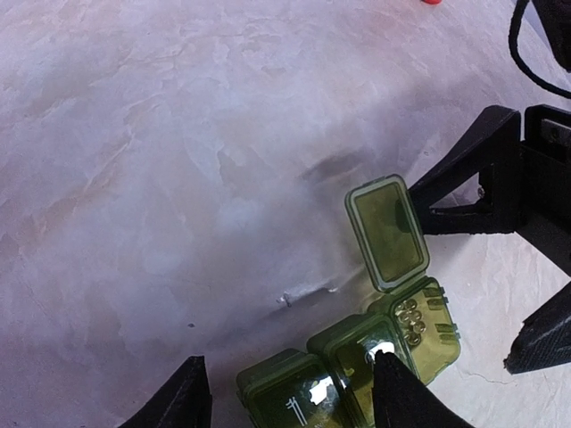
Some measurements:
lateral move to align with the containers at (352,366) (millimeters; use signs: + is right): 20
